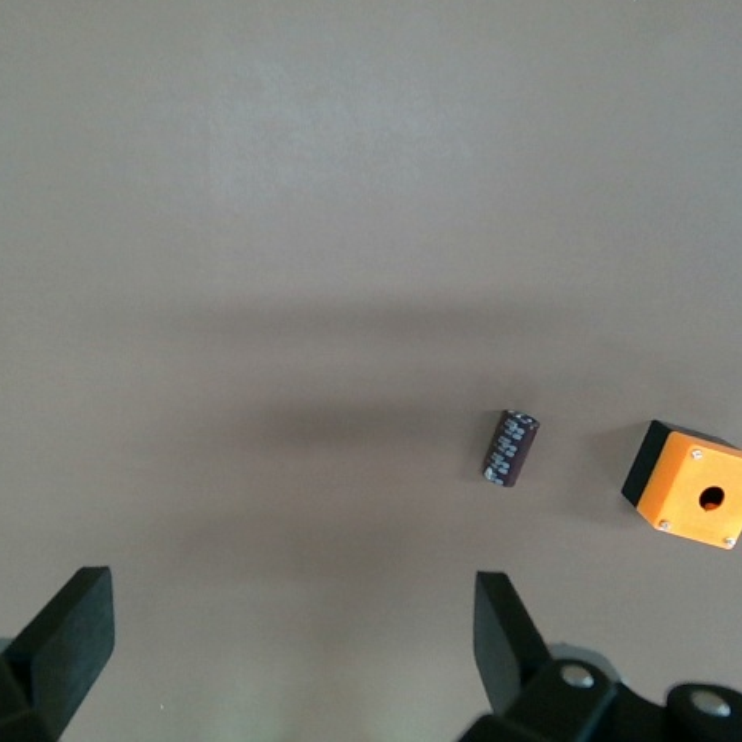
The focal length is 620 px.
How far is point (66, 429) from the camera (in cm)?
54.6
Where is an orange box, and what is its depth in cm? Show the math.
Pixel: (695, 486)
Endpoints: (669, 532), (716, 438)
Apparent size = sqrt((716 - 669)**2 + (532 - 438)**2) = 105 px
Physical size ~ 8.7 cm
Distance from the camera = focal length * physical size / apparent size = 620 * 8.7 / 105 = 51.4 cm
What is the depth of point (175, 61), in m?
0.472
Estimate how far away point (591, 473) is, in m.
0.555
